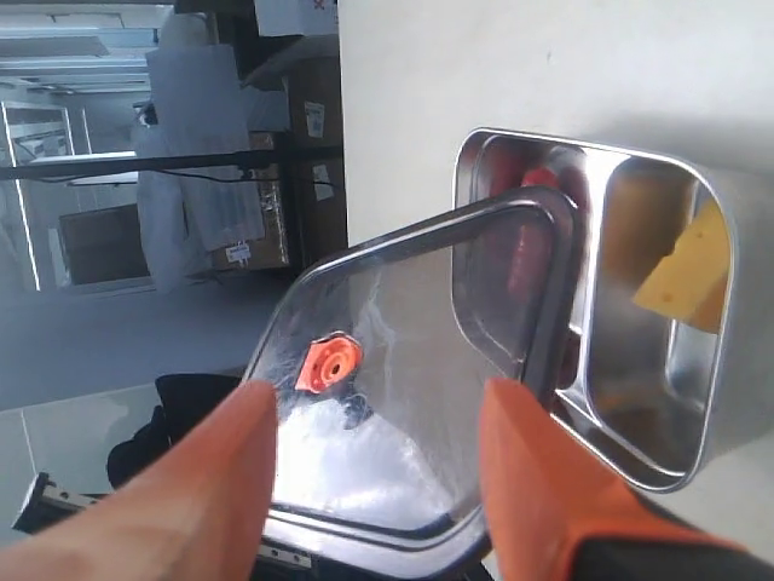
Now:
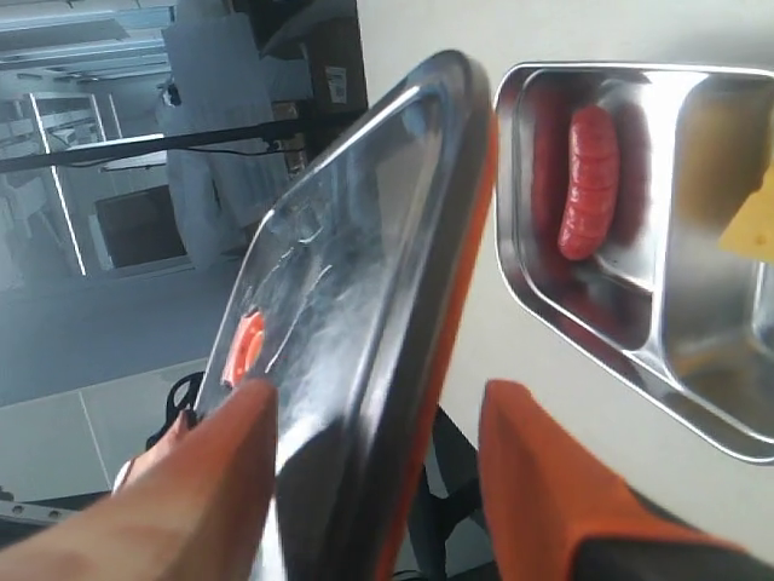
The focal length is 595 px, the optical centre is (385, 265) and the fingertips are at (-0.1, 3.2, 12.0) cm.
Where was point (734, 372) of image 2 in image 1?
[649, 412]
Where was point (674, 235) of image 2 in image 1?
[599, 288]
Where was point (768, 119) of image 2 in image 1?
[684, 194]
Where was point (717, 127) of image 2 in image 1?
[639, 200]
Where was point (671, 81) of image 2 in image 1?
[603, 158]
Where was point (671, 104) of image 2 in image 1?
[602, 177]
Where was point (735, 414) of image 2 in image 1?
[645, 450]
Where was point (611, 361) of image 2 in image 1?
[544, 398]
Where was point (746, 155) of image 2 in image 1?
[663, 224]
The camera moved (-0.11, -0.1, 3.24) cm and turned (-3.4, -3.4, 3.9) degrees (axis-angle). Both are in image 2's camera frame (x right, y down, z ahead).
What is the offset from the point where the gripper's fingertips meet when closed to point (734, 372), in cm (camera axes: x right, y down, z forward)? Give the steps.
In image 1: (649, 412)
Lens distortion: small
Without the rotation = (649, 412) rotated by (3.4, 3.4, -3.9) degrees = (697, 359)
Parallax in x = 697 - 734 = -37 px
Pixels from centre = 697 - 385 = 312 px
Depth = (focal length * move right - pixels from centre * move ahead) / parallax = (595 * (-0.11) - 312 * 3.24) / (-37) = (-65.45 - 1010.88) / (-37) = -1076.33 / (-37) = 29.1 cm
Right of the camera = (x - centre x) * depth / focal length = (734 - 385) * 29.1 / 595 = 17.1 cm
Down from the camera = (y - centre y) * depth / focal length = (372 - 265) * 29.1 / 595 = 5.2 cm
From the fingertips = (right, down, depth) - fingertips = (17.1, 5.2, 29.1) - (-0.1, 3.2, 12.0) = (17.2, 2.0, 17.1) cm
If I closed now, would that point be between the fingertips? no
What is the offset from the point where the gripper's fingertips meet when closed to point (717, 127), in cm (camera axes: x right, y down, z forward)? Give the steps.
In image 1: (639, 200)
Lens distortion: small
Without the rotation = (639, 200) rotated by (3.4, 3.4, -3.9) degrees = (678, 143)
Parallax in x = 678 - 717 = -39 px
Pixels from centre = 678 - 385 = 293 px
Depth = (focal length * move right - pixels from centre * move ahead) / parallax = (595 * (-0.11) - 293 * 3.24) / (-39) = (-65.45 - 949.32) / (-39) = -1014.77 / (-39) = 26.0 cm
Right of the camera ~ 14.4 cm
Down from the camera ~ -5.9 cm
From the fingertips = (right, down, depth) - fingertips = (14.4, -5.9, 26.0) - (-0.1, 3.2, 12.0) = (14.5, -9.1, 14.0) cm
If I closed now, would that point be between the fingertips? no
